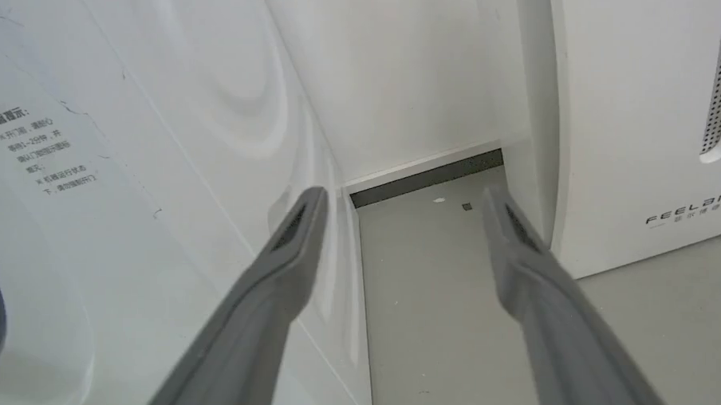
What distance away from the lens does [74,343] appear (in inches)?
12.67

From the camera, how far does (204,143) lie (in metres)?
0.297

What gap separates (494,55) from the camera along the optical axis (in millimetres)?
484

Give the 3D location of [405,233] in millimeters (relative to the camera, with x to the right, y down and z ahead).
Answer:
(89, 61, 774)

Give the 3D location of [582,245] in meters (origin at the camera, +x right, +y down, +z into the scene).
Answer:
(0.299, 0.059, 0.506)

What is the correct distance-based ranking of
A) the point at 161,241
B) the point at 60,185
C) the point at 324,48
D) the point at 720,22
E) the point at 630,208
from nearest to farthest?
the point at 60,185, the point at 161,241, the point at 720,22, the point at 630,208, the point at 324,48

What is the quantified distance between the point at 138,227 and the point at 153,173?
3.2cm

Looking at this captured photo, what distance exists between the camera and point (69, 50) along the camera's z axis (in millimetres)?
195

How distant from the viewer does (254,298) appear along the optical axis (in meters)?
0.078

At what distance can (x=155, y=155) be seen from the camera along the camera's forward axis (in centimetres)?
23.9

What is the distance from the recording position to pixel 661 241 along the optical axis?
1.672 ft

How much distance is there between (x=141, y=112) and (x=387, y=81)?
536 millimetres

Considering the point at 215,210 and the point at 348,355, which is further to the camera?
the point at 348,355

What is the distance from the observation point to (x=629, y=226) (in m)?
0.485

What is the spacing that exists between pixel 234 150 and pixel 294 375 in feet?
0.640

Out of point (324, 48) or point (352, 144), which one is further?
point (352, 144)

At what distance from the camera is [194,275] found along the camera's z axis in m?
0.258

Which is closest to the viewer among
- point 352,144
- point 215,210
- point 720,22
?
point 215,210

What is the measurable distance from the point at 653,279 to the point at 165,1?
2.180ft

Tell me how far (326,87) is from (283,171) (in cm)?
31.3

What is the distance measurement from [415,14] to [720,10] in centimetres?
43.4

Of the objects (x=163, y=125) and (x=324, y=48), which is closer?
(x=163, y=125)

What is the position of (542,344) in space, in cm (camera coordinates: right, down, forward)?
(3.4, 2.7, 7.1)
